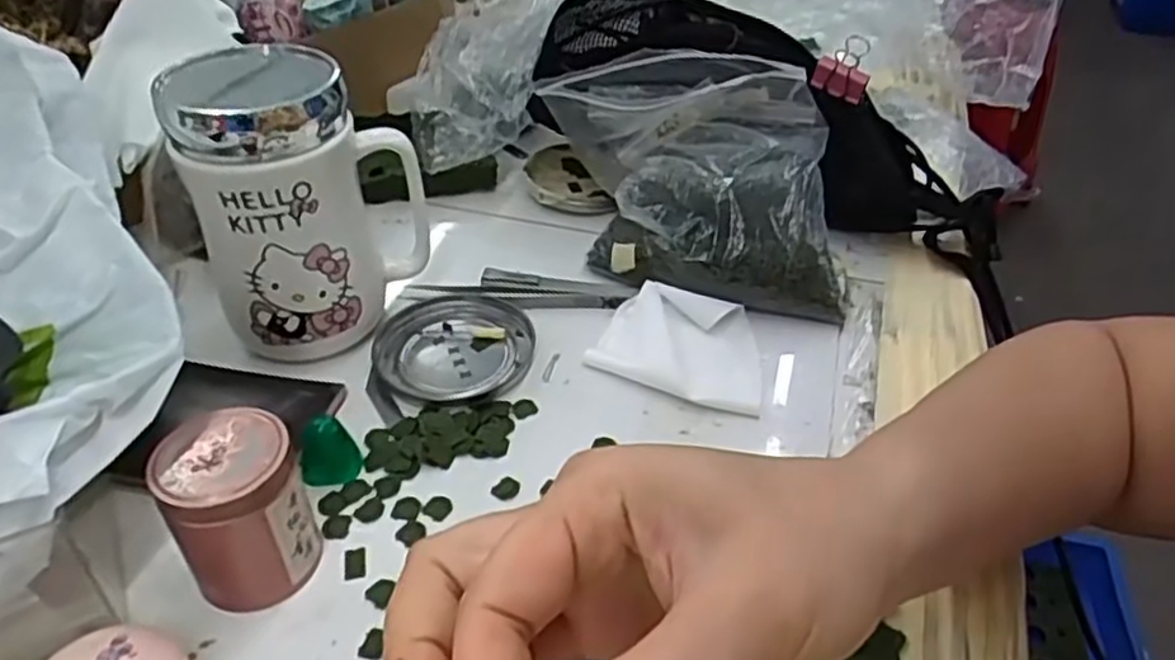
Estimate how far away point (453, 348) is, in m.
0.420
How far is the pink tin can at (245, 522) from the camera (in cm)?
30.5
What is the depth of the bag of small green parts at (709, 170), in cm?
47.4
